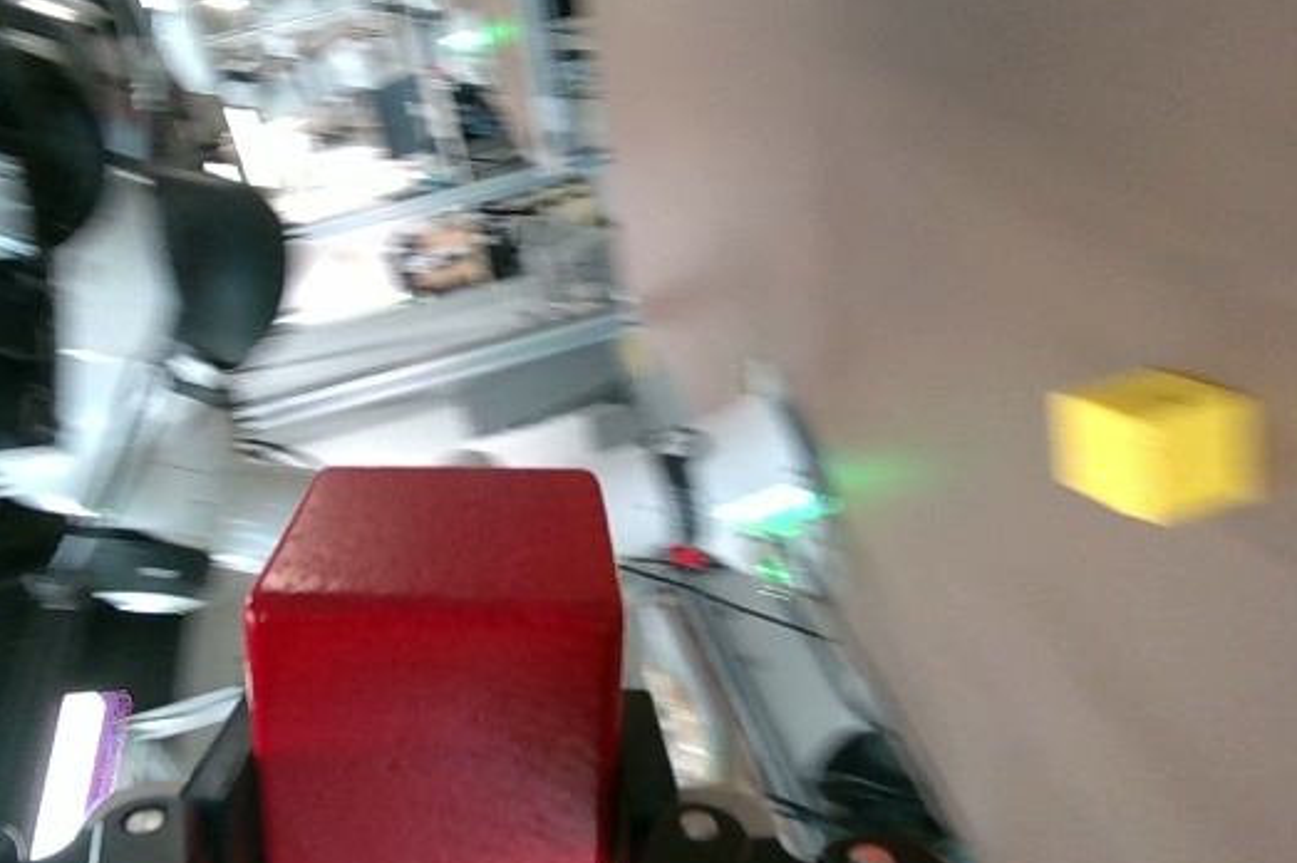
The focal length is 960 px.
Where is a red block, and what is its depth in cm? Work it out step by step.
Location: (437, 678)
Opposite edges: (248, 685), (620, 689)
Span in pixels = √((620 − 248)² + (689 − 685)²) = 372 px
Physical span ≈ 4.9 cm
Depth = focal length × physical span / span in pixels = 960 × 4.9 / 372 = 12.6 cm
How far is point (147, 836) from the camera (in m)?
0.112
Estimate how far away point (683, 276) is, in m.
1.298
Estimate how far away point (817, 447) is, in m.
0.952
